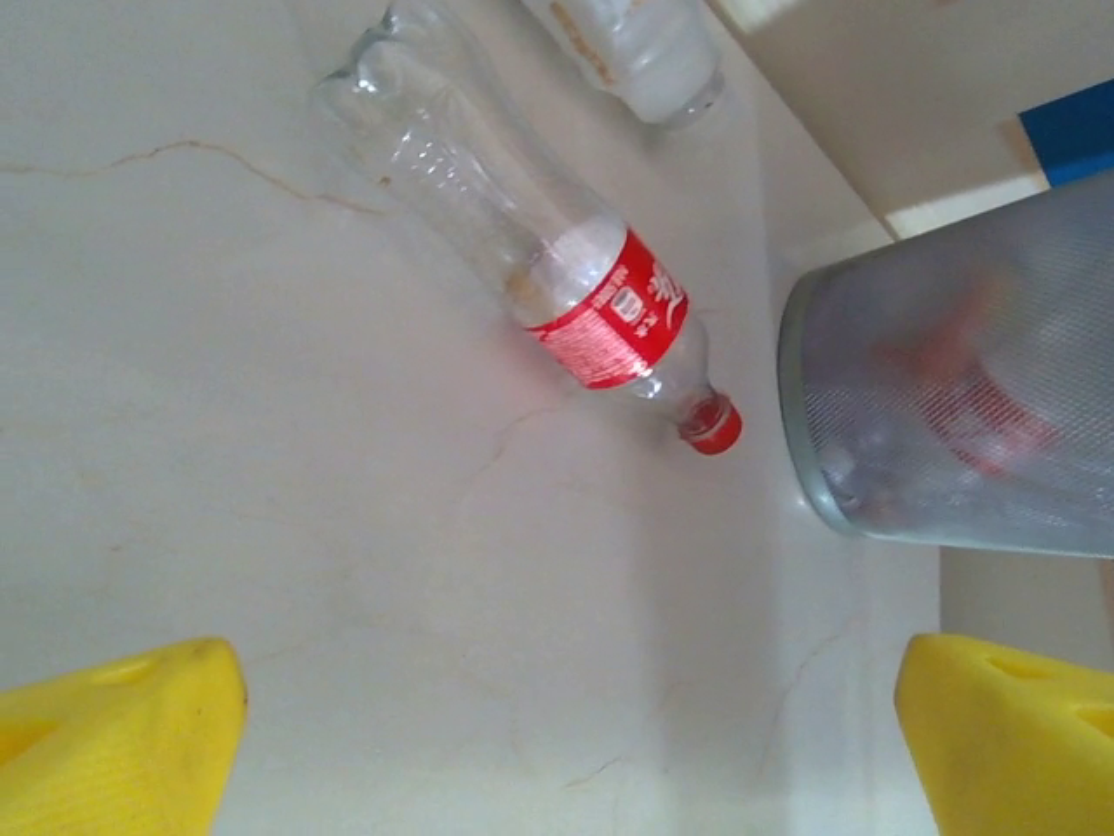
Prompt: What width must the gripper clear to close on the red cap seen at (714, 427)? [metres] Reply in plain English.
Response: To grasp the red cap seen at (714, 427), the gripper must open about 0.029 m.

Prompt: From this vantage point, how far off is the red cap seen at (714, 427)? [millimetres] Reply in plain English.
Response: The distance from the camera to the red cap seen at (714, 427) is 341 mm.

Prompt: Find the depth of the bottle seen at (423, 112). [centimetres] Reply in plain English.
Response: The distance between the lens and the bottle seen at (423, 112) is 22.5 cm.

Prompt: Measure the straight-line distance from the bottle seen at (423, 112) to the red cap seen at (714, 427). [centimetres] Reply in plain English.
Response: distance from the bottle seen at (423, 112) to the red cap seen at (714, 427) is roughly 19.9 cm

